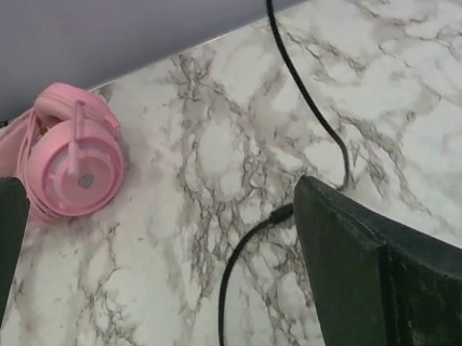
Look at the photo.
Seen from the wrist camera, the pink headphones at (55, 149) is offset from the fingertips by 114 millimeters to the left.
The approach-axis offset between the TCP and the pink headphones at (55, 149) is 206 millimeters.
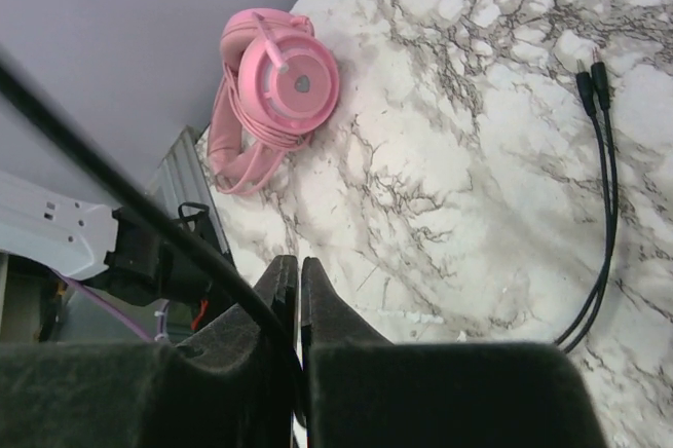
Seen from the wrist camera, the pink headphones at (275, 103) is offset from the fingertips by 32 millimeters to the left.
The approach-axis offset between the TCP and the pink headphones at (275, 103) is 272 millimeters.
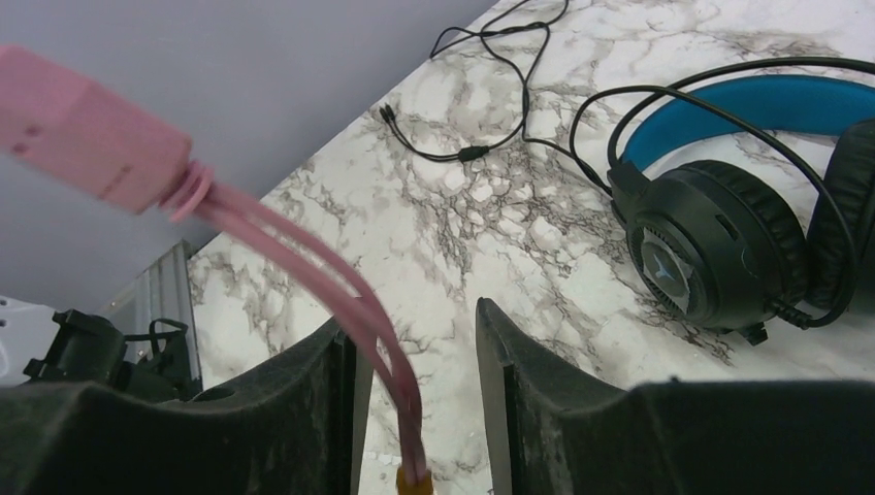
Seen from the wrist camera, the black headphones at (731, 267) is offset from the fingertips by 150 millimeters to the right.
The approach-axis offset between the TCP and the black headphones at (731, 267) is 54 millimeters.
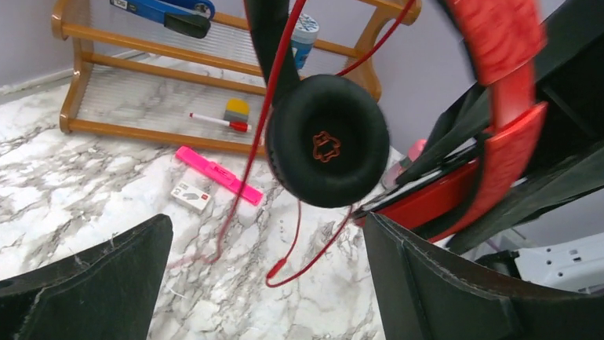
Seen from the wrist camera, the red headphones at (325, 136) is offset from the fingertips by 34 millimeters to the right.
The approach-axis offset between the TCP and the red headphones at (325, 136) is 86 millimeters.
